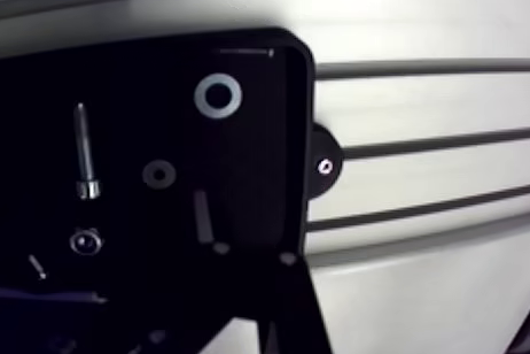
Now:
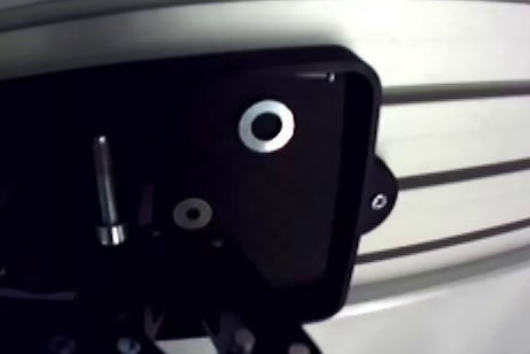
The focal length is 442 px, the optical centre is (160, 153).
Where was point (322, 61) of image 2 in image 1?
[262, 38]
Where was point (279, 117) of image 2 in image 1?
[228, 88]
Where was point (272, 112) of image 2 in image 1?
[222, 83]
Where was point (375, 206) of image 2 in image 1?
[322, 171]
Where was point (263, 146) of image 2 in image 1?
[216, 113]
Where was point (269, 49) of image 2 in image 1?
[219, 31]
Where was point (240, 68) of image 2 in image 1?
[193, 45]
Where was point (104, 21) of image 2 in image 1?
[84, 9]
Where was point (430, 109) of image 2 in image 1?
[370, 84]
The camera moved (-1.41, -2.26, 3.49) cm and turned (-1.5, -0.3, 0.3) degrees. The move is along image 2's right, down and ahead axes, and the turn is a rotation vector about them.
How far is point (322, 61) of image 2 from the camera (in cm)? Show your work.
Same point in image 1: (262, 38)
Lens distortion: too large to triangulate
Estimated depth: about 15.6 cm
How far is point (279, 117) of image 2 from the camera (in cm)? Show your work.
Same point in image 1: (228, 88)
Lens distortion: small
With the camera's turn undone = (228, 88) rotated by (1.5, 0.3, -0.3) degrees = (230, 76)
Shift in x = 230 - 279 = -49 px
Pixels from centre = 230 - 160 = 70 px
Depth = (focal length * move right - pixels from centre * move ahead) / shift = (442 * (-1.41) - 70 * 3.49) / (-49) = (-623.22 - 244.3) / (-49) = -867.52 / (-49) = 17.7 cm
